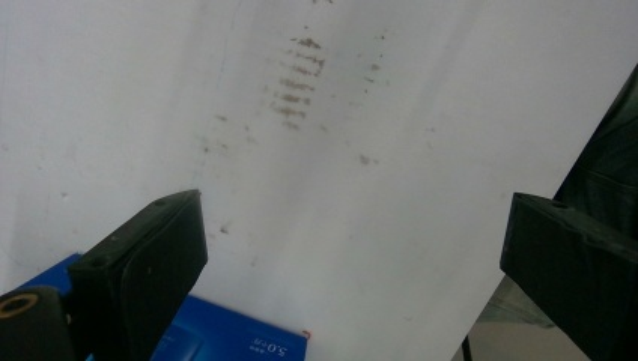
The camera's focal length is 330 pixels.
distance from the spot at pixel (196, 166) to the smudges near (300, 74)?
[A] 12cm [B] 8cm
A
Give me the range from the camera to the smudges near (300, 74).
[A] 15cm [B] 26cm
B
Distance of the spot at pixel (249, 110) from camera < 20cm?
[A] No [B] Yes
A
Please report the distance between the lens and the spot at pixel (366, 331).
[A] 33cm [B] 5cm [C] 9cm [D] 17cm
A
